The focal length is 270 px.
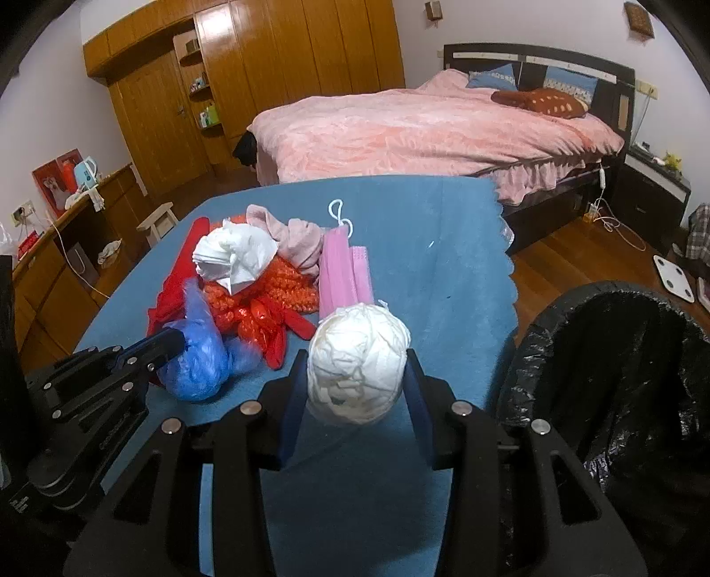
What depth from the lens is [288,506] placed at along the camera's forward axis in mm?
125

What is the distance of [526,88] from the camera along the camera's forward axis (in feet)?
4.292

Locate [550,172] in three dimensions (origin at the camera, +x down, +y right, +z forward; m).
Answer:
(-0.459, 0.749, 0.779)

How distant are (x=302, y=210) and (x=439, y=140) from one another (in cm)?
46.2

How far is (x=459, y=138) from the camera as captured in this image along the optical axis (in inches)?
24.57

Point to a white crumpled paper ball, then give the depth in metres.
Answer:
[357,362], 0.100 metres

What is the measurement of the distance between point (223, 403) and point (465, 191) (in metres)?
0.398

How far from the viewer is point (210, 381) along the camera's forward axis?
6.64 inches

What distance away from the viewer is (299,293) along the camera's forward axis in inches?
9.13

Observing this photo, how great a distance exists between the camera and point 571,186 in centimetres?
87.3

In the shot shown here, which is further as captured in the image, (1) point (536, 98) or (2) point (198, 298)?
(1) point (536, 98)

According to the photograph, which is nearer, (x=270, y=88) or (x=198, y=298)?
(x=198, y=298)

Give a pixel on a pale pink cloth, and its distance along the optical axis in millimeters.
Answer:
(293,240), 210 millimeters

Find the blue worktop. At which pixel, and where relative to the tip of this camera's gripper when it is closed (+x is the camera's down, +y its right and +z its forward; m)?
(444, 249), offset (-0.081, 0.091, 0.144)

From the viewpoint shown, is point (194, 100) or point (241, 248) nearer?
point (241, 248)

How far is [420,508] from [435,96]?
1801 millimetres

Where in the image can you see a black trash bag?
(621, 355)

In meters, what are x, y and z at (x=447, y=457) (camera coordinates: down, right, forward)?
(0.045, 0.025, 0.061)

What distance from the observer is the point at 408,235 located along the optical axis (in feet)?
0.982

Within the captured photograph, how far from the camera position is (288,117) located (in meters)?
1.022

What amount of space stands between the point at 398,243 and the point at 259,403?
244mm
